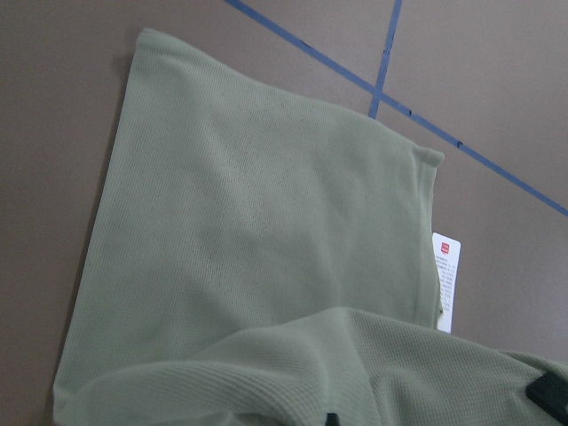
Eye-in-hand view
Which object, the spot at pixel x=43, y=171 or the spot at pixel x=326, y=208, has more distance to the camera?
spot at pixel x=326, y=208

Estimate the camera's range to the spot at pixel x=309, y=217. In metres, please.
0.388

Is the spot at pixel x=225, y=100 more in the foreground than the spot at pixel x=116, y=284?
no

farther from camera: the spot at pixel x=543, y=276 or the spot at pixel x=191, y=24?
spot at pixel x=543, y=276

